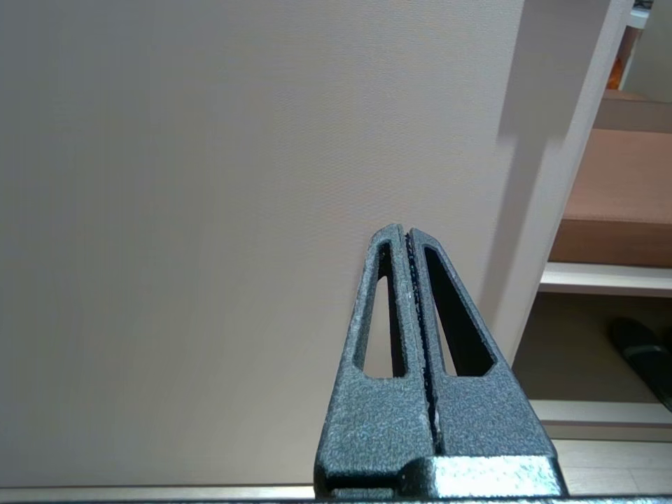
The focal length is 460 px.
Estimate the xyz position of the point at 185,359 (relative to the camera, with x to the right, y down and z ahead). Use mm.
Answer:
(-217, 156, 670)

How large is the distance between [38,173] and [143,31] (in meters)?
0.205

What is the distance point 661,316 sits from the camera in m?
1.134

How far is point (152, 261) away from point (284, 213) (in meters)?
0.182

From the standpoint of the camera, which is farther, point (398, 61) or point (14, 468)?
point (14, 468)

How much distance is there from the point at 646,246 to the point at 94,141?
2.632 feet

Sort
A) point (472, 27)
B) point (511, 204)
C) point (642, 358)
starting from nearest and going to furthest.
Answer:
point (472, 27) → point (511, 204) → point (642, 358)

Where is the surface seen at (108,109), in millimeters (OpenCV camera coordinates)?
(-228, -143, 471)

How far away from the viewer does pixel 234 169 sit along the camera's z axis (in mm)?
503

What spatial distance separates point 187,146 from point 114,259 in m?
0.187

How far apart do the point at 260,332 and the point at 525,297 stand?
36.5cm

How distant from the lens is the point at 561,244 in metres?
0.718

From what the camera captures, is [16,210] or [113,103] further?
[16,210]

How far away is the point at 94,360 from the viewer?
0.674 m

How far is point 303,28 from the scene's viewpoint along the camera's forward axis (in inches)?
16.66

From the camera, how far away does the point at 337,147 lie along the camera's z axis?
485mm

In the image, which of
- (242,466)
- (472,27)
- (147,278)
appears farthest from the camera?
(242,466)

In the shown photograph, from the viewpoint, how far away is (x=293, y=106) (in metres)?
0.463

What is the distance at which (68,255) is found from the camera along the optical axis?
57.2cm

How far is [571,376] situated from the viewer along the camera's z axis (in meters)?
0.989

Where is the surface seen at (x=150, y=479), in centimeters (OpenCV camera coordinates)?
(-34.0, 42.0, 84.7)

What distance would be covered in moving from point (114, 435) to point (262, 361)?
32.0 cm

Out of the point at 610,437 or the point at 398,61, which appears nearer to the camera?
the point at 398,61
